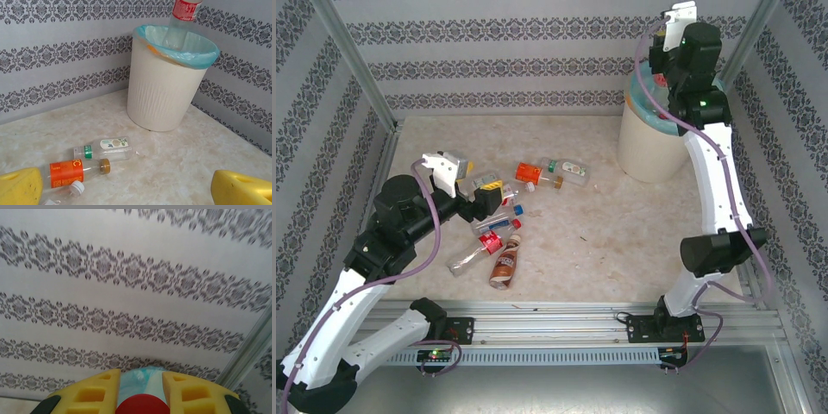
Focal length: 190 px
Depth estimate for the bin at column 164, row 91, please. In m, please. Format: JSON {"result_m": 0.583}
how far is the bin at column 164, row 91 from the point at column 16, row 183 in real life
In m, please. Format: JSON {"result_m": 0.532}
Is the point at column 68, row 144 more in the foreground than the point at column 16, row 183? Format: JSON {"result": false}
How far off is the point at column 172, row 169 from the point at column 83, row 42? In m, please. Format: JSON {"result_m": 0.504}
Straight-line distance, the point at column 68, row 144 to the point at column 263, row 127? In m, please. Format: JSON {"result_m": 0.709}
